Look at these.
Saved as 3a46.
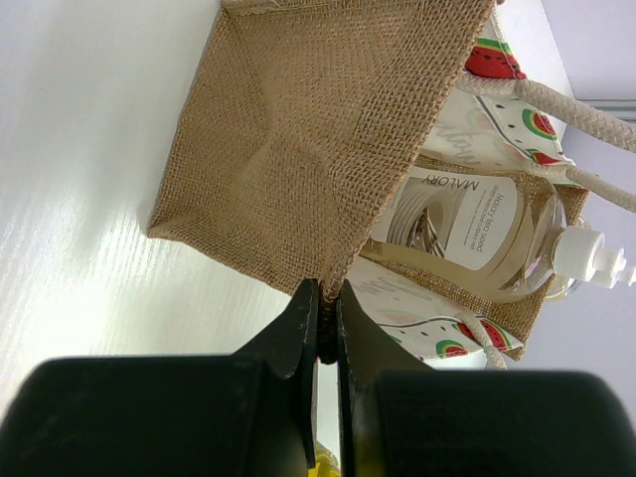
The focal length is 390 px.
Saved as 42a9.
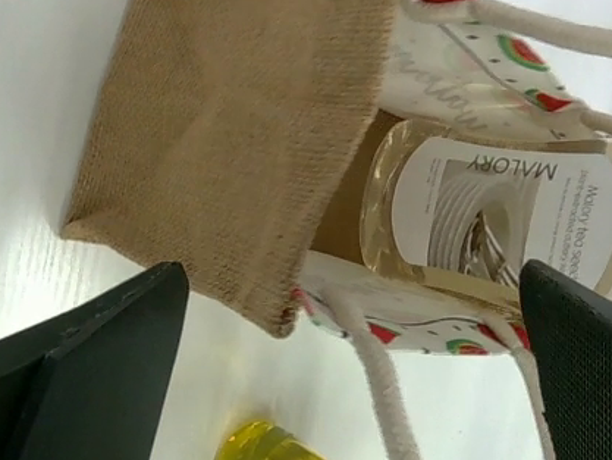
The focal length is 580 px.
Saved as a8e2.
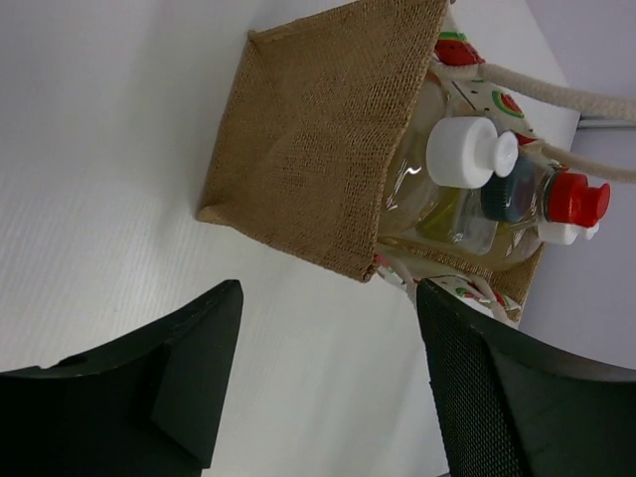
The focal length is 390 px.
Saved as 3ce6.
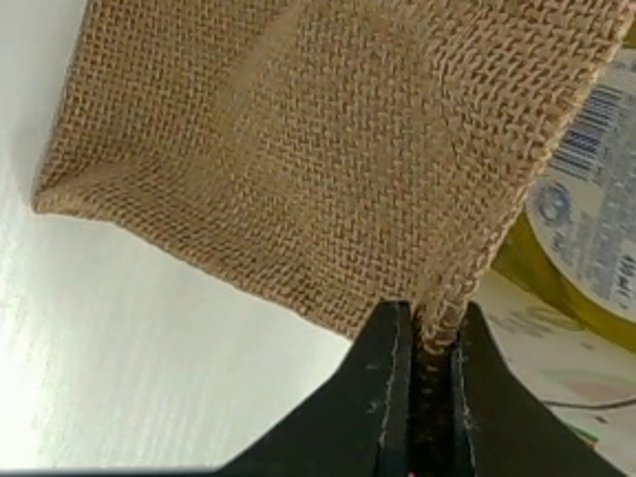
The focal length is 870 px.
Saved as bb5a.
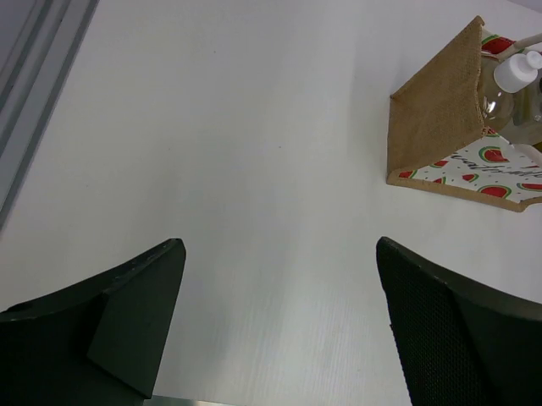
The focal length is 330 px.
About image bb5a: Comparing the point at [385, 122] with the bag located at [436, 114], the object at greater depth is the point at [385, 122].
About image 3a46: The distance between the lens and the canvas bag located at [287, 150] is 15 centimetres.
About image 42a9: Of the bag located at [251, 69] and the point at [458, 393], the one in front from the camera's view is the bag located at [251, 69].
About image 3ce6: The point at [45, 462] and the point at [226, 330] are 6 centimetres apart.
